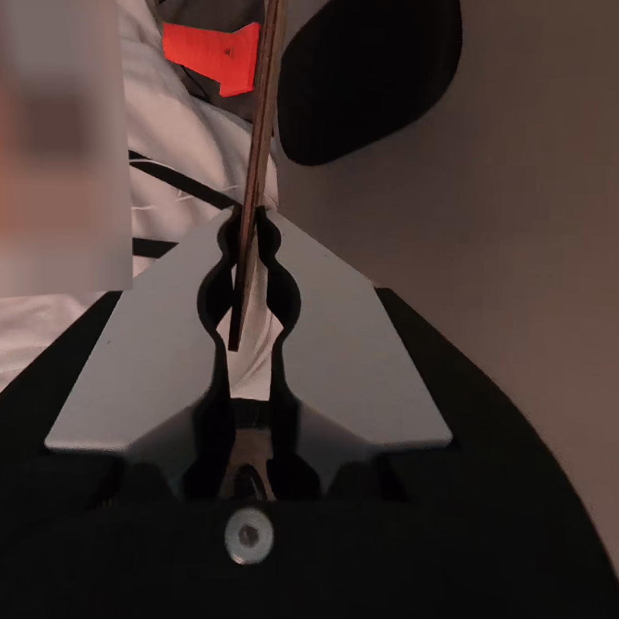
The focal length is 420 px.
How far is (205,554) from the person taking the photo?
0.173ft

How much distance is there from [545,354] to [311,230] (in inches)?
8.20

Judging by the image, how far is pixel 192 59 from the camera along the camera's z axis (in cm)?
163.1

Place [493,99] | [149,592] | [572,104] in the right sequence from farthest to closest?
[493,99] > [572,104] > [149,592]

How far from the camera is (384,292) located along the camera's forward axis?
9.8cm

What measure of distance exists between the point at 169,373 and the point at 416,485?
0.142 feet

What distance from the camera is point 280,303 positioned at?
10.4 cm

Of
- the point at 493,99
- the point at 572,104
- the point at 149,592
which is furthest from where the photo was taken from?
the point at 493,99

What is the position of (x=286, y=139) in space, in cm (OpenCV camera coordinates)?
(-2.2, -16.1, 37.1)

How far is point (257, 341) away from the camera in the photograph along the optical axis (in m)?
0.437

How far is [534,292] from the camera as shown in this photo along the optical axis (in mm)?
242

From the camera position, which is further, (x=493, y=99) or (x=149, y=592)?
(x=493, y=99)

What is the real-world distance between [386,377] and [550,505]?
0.027 meters

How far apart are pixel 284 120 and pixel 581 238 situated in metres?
0.257

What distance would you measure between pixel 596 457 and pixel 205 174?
35.7 centimetres

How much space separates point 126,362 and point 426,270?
0.808 feet

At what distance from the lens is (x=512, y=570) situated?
5.6 cm

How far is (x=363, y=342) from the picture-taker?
0.086 m

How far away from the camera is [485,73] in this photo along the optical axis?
0.805ft

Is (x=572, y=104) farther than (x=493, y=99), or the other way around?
(x=493, y=99)

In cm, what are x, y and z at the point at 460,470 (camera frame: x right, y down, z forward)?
(2.1, 2.2, 6.9)

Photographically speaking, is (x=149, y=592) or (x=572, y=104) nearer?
(x=149, y=592)

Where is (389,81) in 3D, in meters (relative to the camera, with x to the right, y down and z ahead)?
(0.054, -0.159, 0.276)
